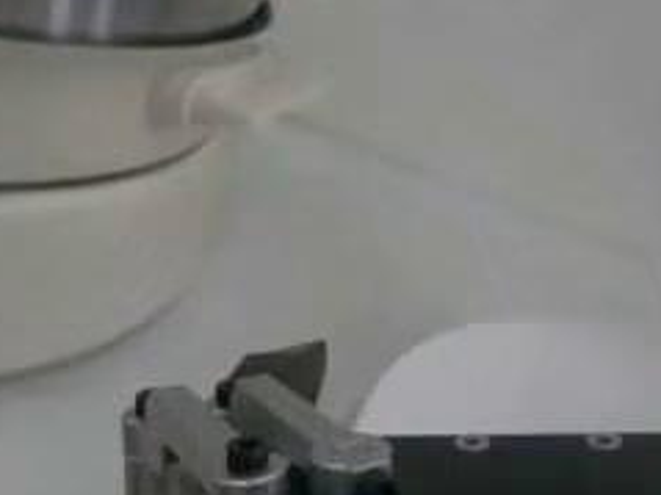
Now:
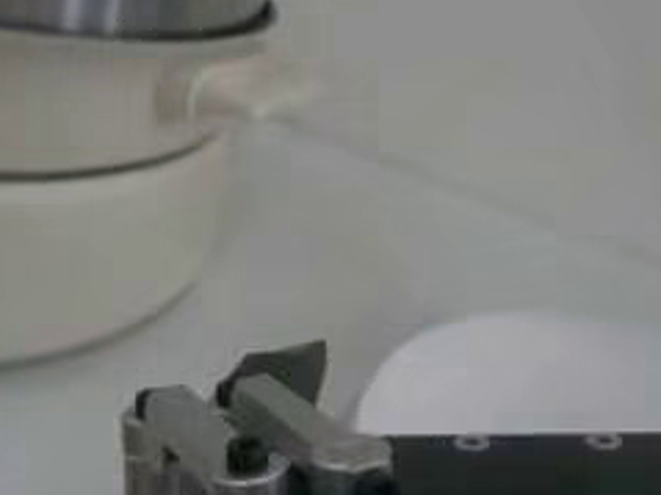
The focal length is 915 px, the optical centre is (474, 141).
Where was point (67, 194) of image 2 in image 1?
[55, 205]
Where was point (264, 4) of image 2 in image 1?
[260, 6]
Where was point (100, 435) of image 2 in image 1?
[95, 442]
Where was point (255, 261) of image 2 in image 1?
[248, 264]
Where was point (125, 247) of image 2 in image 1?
[115, 257]
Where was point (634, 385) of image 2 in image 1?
[634, 394]
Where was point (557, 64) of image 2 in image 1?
[555, 61]
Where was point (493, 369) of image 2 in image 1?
[492, 378]
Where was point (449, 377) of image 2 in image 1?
[447, 388]
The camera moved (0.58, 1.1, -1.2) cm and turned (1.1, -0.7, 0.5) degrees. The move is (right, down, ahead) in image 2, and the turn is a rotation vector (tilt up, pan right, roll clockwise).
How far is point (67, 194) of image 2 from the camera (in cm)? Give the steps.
In image 1: (55, 205)
Lens distortion: small
With the camera's turn undone = (55, 205) rotated by (-1.1, 0.7, -0.5) degrees = (68, 226)
Shift in y = 226 - 194 = 32 px
Pixels from centre = 226 - 141 = 85 px
Depth = (focal length * move down - pixels from centre * move ahead) / shift = (915 * 1.1 - 85 * (-1.2)) / 32 = (1006.5 - (-102)) / 32 = 1108.5 / 32 = 34.6 cm
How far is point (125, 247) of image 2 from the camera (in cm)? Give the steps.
In image 1: (115, 257)
Lens distortion: small
With the camera's turn undone = (115, 257) rotated by (-1.1, 0.7, -0.5) degrees = (128, 277)
Shift in y = 277 - 247 = 30 px
Pixels from centre = 277 - 141 = 136 px
Depth = (focal length * move down - pixels from centre * move ahead) / shift = (915 * 1.1 - 136 * (-1.2)) / 30 = (1006.5 - (-163.2)) / 30 = 1169.7 / 30 = 39.0 cm
